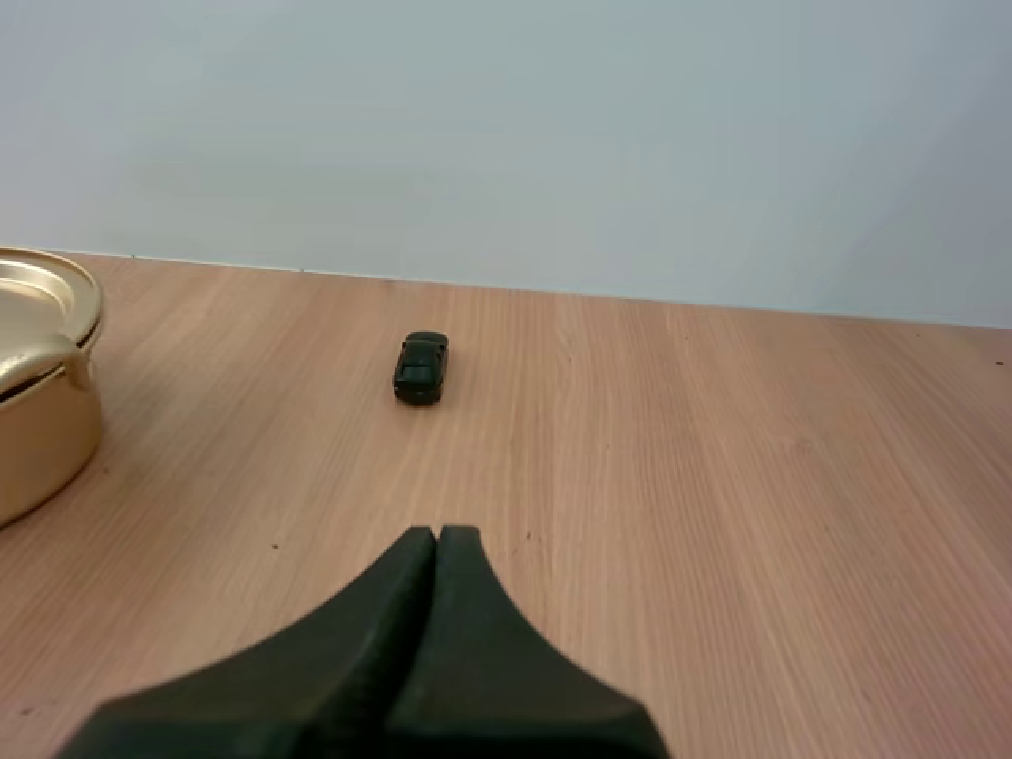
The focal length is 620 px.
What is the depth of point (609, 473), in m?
0.322
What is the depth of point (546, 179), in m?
0.440
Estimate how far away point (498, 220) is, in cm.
46.0
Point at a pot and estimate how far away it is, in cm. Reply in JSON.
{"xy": [51, 299], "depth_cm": 29.9}
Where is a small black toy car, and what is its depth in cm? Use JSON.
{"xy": [419, 372], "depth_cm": 35.5}
